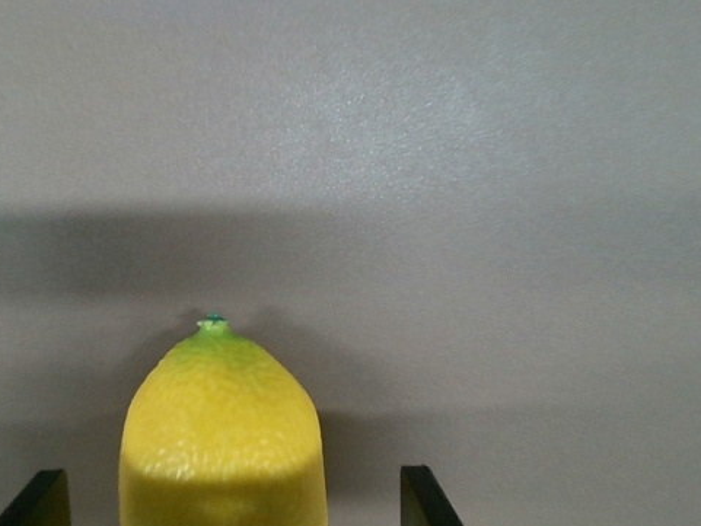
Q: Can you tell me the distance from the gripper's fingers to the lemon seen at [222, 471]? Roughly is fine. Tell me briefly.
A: Measured at the fingertips, my distance to the lemon seen at [222, 471] is 3 cm.
